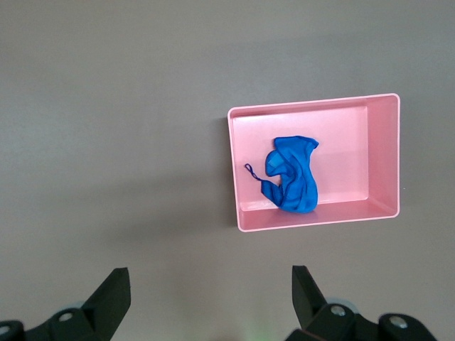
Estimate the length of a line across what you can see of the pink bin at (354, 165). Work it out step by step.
Actual size ~ 33.5 cm
Edge pixels: (233, 170), (399, 155)
Size in the image = sqrt((399 - 233)**2 + (170 - 155)**2) = 167 px
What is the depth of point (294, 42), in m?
0.581
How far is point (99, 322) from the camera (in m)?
0.116
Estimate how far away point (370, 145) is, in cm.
60.7
